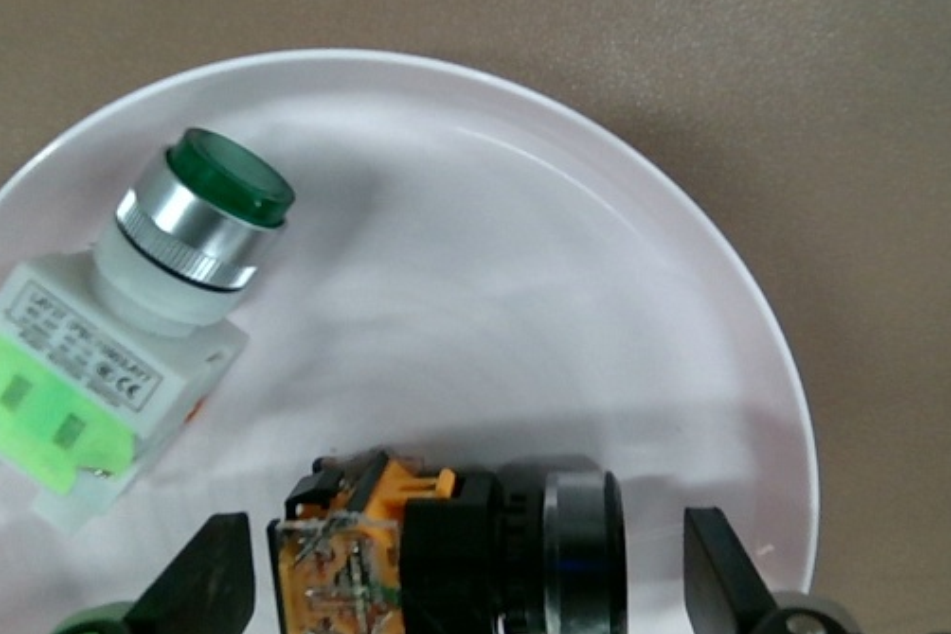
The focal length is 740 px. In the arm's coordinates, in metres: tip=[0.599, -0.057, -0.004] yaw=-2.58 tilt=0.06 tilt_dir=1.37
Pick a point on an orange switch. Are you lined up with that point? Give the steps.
Orange switch: pixel (446, 566)
Spot straight below the gripper: (467, 523)
Offset right in the image ≈ -0.001 m
Offset up in the image ≈ 0.006 m (measured parallel to the ground, though from here the point appears below the landing spot)
Image right, in the arm's axes = (cos(yaw), sin(yaw)) = (cos(-2.58), sin(-2.58)) = (-0.846, -0.533)
Image up, in the arm's axes = (-sin(yaw), cos(yaw)) = (0.533, -0.846)
Move = offset right × image right + offset up × image up = -0.001 × (-0.846, -0.533) + 0.006 × (0.533, -0.846) = (0.004, -0.005) m
Goal = tip + move = (0.599, -0.057) + (0.004, -0.005) = (0.603, -0.062) m
Distance to move = √(0.004² + (-0.005)²) = 0.006 m
Lined up (within 0.02 m)? 0.006 < 0.02, so yes
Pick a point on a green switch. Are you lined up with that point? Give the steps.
Green switch: pixel (114, 339)
Spot straight below the gripper: (467, 523)
Offset right in the image ≈ -0.059 m
Offset up in the image ≈ 0.051 m
Image right, in the arm's axes = (cos(yaw), sin(yaw)) = (cos(-2.58), sin(-2.58)) = (-0.846, -0.533)
Image up, in the arm's axes = (-sin(yaw), cos(yaw)) = (0.533, -0.846)
Move = offset right × image right + offset up × image up = -0.059 × (-0.846, -0.533) + 0.051 × (0.533, -0.846) = (0.077, -0.012) m
Goal = tip + move = (0.599, -0.057) + (0.077, -0.012) = (0.676, -0.069) m
Distance to move = √(0.077² + (-0.012)²) = 0.078 m
Lined up (within 0.02 m)? 0.078 ≥ 0.02, so no
